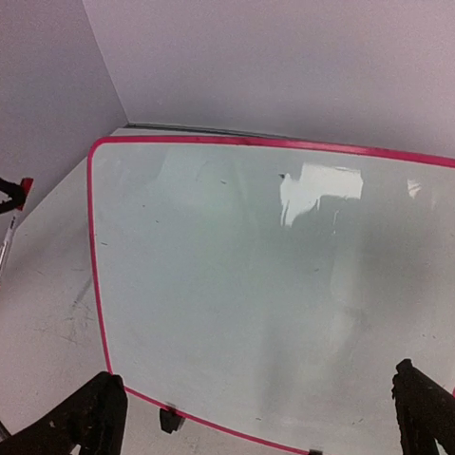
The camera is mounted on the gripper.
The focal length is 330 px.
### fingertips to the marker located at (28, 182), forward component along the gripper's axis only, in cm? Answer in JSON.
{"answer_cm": 25.9}

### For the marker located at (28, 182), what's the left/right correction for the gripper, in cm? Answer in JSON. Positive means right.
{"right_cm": -27.9}

